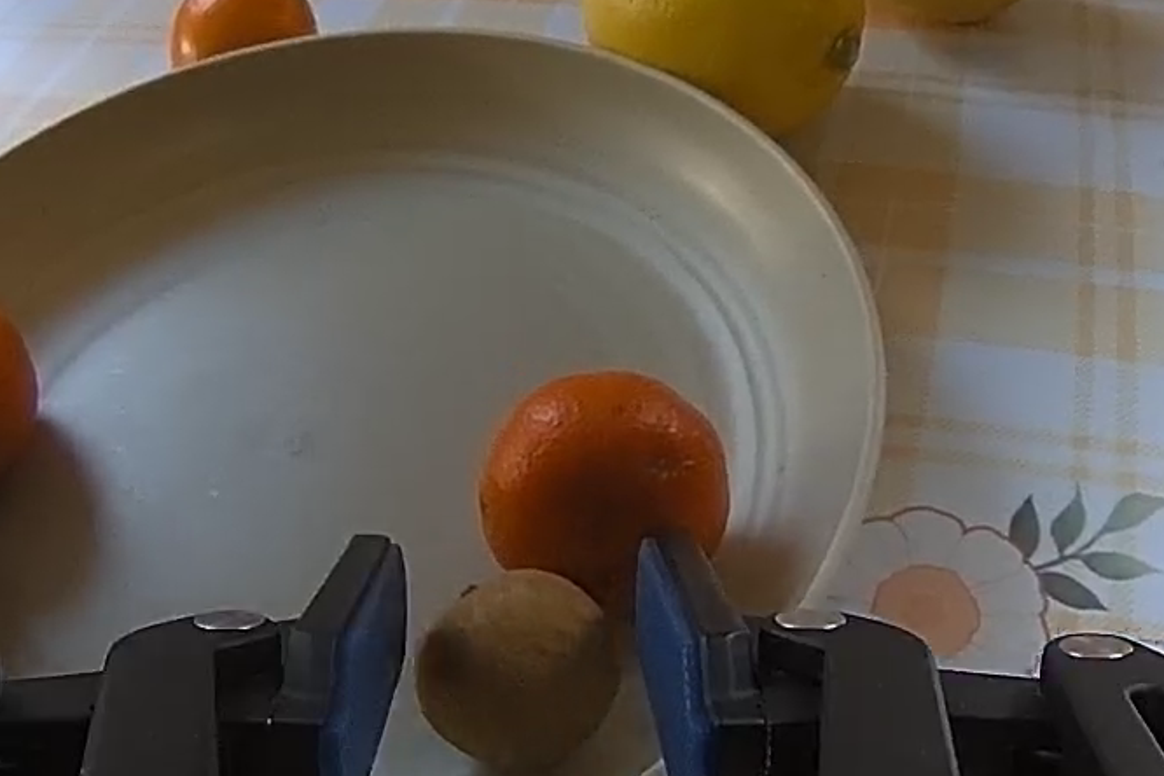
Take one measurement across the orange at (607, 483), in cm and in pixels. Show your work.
True size ≈ 3.5 cm
Edge pixels: (494, 440), (724, 529)
Size in pixels = √((724 - 494)² + (529 - 440)²) = 247 px
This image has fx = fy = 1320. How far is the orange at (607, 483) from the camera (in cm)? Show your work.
Distance from the camera = focal length × true size / size in pixels = 1320 × 3.5 / 247 = 18.7 cm
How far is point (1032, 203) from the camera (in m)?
0.254
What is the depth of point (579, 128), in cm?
26.3
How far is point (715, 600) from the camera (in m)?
0.114
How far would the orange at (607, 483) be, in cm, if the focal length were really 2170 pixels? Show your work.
Distance from the camera = focal length × true size / size in pixels = 2170 × 3.5 / 247 = 30.7 cm
